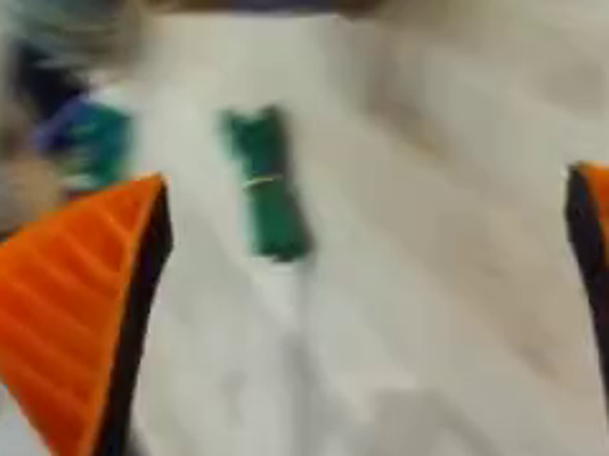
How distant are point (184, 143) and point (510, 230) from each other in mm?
398

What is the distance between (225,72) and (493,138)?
30.9 cm

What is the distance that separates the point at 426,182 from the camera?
0.413 metres

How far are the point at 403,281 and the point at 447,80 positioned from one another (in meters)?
0.094

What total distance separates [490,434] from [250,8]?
0.216m

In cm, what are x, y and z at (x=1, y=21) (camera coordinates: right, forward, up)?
(-85.8, 264.5, 58.8)

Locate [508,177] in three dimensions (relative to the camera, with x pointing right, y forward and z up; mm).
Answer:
(80, 361, 20)

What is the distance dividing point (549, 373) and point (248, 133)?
0.260 m

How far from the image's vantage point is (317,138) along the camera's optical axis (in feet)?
1.677

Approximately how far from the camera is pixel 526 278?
35.1 centimetres

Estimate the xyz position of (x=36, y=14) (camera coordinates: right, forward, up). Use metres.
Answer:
(-0.234, 0.816, 0.189)

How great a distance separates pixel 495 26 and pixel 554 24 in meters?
0.036

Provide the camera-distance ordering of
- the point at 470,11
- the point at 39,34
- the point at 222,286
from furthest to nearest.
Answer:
the point at 39,34
the point at 222,286
the point at 470,11

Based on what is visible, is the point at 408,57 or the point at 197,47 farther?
the point at 197,47

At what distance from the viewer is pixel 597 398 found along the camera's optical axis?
1.041 ft

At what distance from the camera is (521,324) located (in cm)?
35.3

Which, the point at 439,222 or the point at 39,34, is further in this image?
the point at 39,34

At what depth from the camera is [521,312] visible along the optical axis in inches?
13.91

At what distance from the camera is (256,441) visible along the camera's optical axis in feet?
1.864

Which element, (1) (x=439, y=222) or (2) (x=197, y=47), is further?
(2) (x=197, y=47)

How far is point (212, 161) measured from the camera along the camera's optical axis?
65.4 centimetres

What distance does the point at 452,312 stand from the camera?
39.3 centimetres

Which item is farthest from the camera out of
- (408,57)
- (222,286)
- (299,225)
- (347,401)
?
(222,286)
